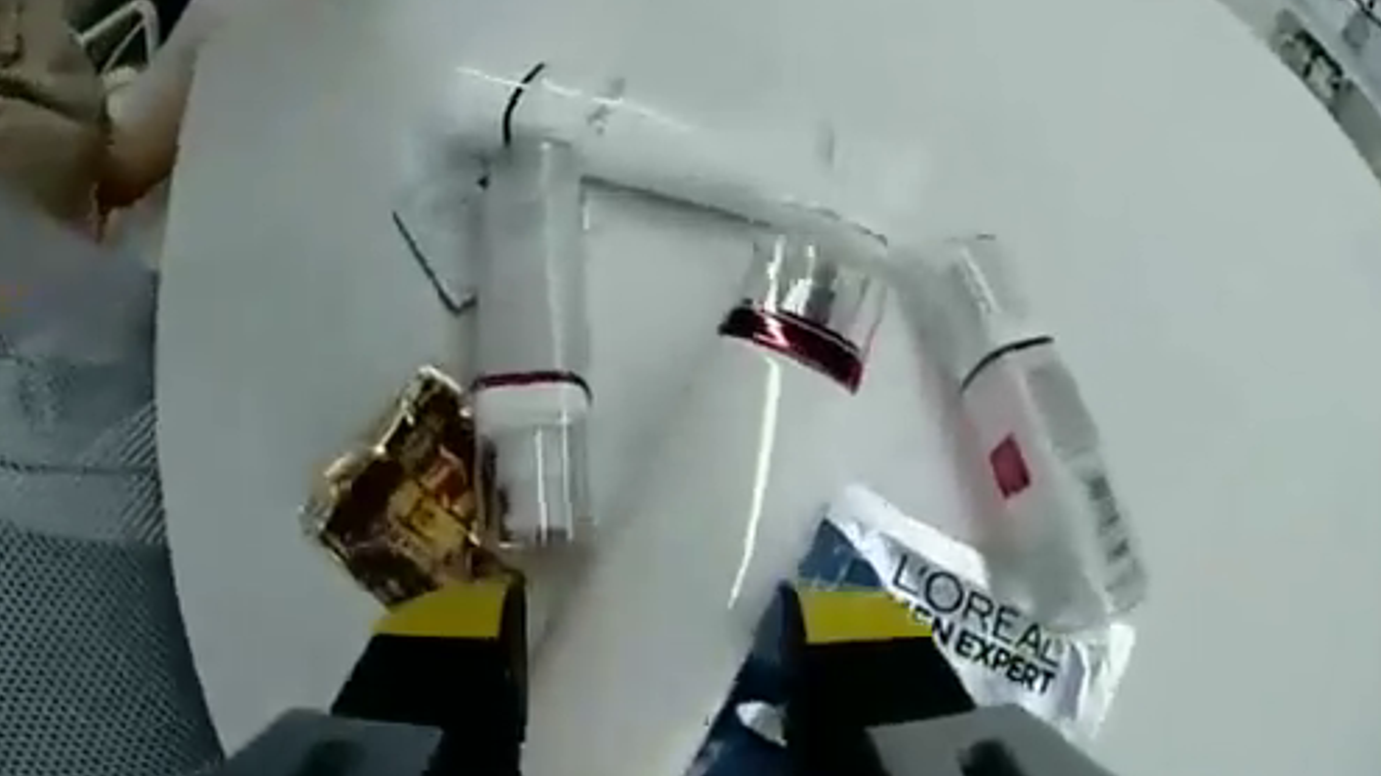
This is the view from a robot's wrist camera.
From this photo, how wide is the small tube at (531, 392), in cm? 2.7cm.
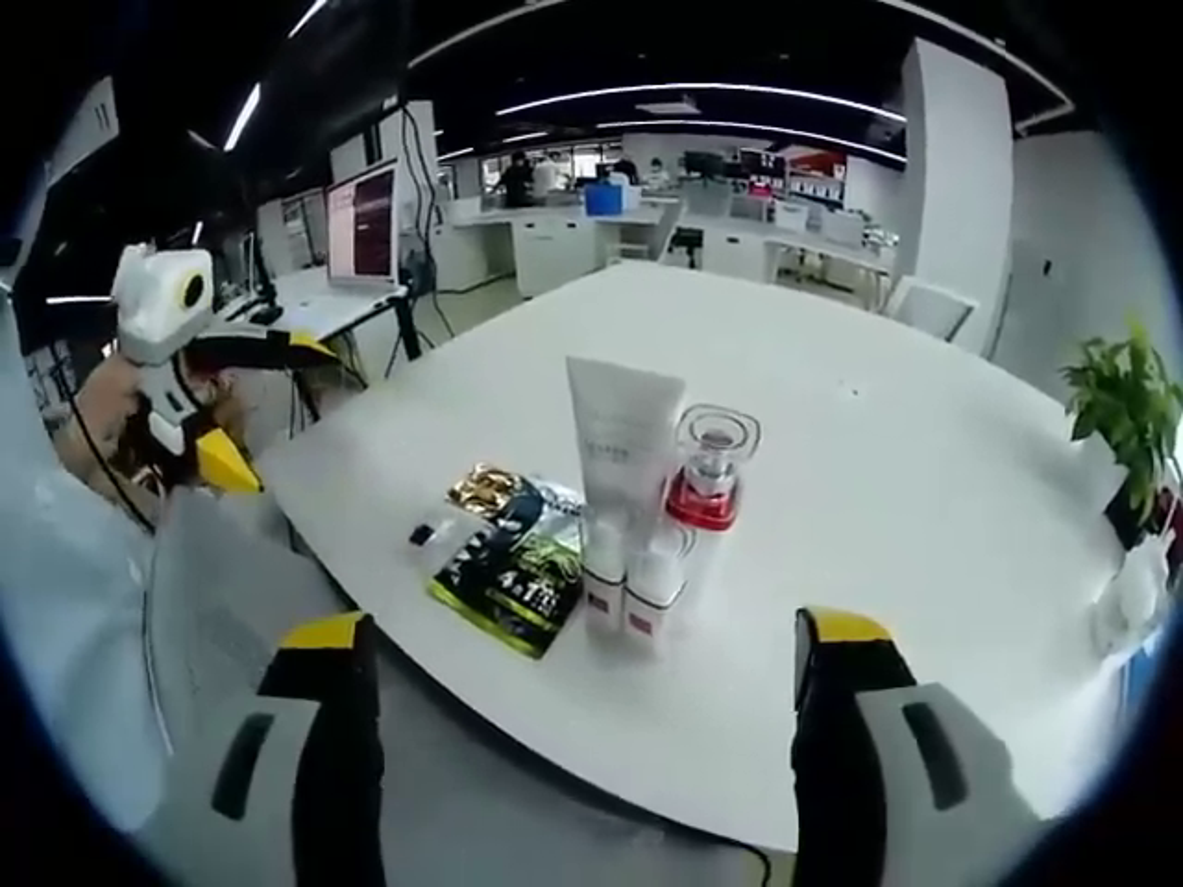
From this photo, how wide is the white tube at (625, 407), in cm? 4.9cm.
